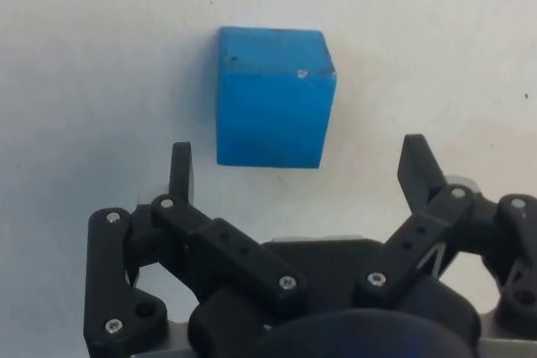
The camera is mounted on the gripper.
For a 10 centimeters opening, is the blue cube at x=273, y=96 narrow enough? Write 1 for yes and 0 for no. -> 1
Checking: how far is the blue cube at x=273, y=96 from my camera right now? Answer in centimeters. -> I'd say 26.4 centimeters.
